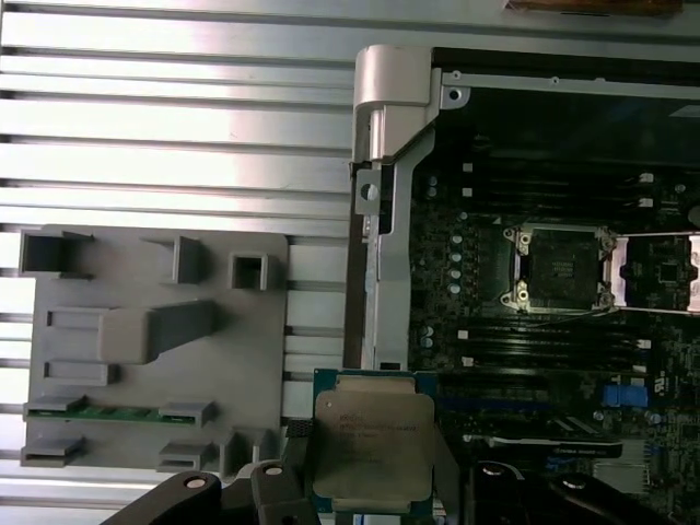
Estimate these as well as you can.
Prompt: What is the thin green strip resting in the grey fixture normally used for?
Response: Temporarily storing computer data.

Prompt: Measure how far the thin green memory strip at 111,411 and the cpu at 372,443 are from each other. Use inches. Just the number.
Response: 12

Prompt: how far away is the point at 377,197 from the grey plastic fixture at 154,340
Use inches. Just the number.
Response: 6

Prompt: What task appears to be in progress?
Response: Installing a processor in a computer.

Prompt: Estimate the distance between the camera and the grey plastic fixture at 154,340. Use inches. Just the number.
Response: 10

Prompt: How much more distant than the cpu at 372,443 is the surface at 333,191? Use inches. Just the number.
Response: 9

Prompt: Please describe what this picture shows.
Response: A robotic gripper holds a computer processor in front of an open computer case with an exposed motherboard, beside a grey fixture holding a thin green circuit board, all on a ribbed metallic surface.

